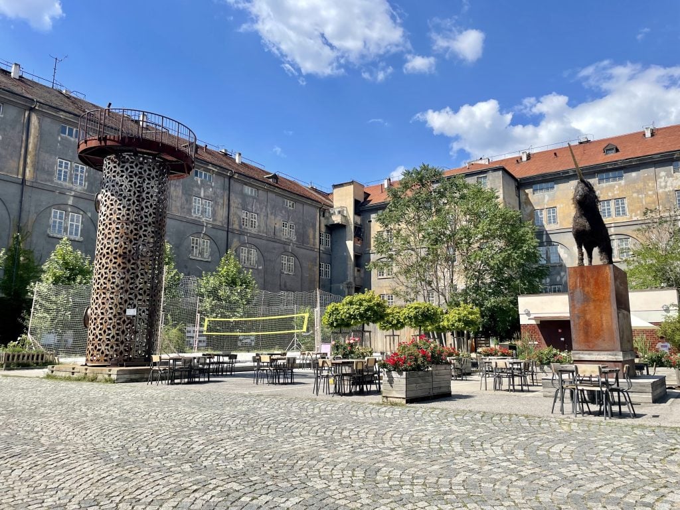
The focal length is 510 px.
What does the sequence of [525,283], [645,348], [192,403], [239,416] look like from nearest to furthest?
[239,416] → [192,403] → [645,348] → [525,283]

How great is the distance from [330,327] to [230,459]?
19.9 metres

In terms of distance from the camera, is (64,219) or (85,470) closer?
(85,470)

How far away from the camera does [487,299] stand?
36.3 metres

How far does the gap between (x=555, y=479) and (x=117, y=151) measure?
16271 mm

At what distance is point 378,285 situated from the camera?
163ft

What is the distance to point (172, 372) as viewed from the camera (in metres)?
15.6

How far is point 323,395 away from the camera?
40.9 ft

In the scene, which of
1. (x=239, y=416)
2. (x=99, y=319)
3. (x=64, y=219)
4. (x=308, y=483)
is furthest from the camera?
(x=64, y=219)

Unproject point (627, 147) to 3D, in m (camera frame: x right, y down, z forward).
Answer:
(24.26, -9.06, 43.00)

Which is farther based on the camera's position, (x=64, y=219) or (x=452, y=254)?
(x=452, y=254)

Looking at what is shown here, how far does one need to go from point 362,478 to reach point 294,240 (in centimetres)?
4264

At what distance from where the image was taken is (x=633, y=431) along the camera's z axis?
7488mm

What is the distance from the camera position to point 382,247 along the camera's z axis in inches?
1543

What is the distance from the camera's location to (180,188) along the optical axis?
124ft

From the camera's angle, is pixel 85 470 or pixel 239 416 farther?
pixel 239 416

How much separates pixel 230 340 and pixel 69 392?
50.2 ft

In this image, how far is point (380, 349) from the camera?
32312mm

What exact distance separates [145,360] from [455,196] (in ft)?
90.5

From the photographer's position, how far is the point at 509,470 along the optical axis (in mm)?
5395

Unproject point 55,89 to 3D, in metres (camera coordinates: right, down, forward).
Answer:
(-19.75, -11.50, 35.34)

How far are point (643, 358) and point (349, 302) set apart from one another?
12.7 metres

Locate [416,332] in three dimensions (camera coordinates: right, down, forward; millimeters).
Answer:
(5367, 5461, 35938)
